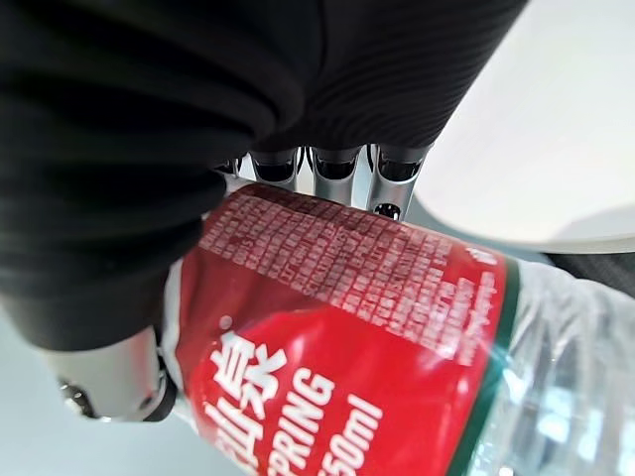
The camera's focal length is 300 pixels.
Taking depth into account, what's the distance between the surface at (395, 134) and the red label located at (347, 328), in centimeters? 5.0
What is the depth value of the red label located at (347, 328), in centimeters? 7.4
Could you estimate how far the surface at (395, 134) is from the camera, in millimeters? 75
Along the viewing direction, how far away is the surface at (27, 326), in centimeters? 5.9
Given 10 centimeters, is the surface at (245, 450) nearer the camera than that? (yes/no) Yes
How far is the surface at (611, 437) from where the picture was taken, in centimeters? 6.0
